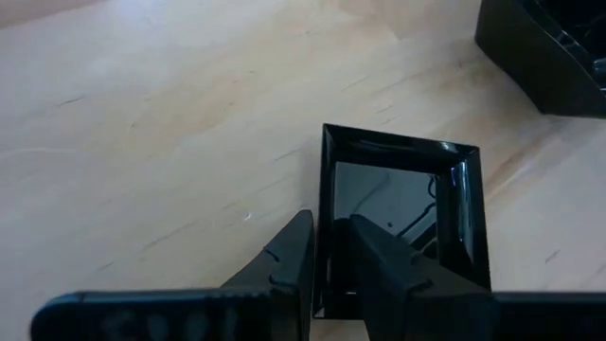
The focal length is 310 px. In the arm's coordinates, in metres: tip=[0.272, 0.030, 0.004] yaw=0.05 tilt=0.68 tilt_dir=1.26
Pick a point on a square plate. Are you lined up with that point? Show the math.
Square plate: at (402, 203)
Spot straight below the gripper: (334, 226)
Offset right in the picture ≈ 0.026 m
Offset up in the picture ≈ 0.010 m
Picture right, in the arm's axes = (cos(yaw), sin(yaw)) = (cos(0.05), sin(0.05)) = (0.999, 0.050)
Picture up, in the arm's axes = (-sin(yaw), cos(yaw)) = (-0.050, 0.999)
Move = offset right · picture right + offset up · picture up = 0.026 · (0.999, 0.050) + 0.010 · (-0.050, 0.999) = (0.025, 0.011) m
New position = tip + move = (0.272, 0.030) + (0.025, 0.011) = (0.297, 0.041) m
Length of the move = √(0.025² + 0.011²) = 0.027 m
Lined up (within 0.02 m)? 0.027 ≥ 0.02, so no
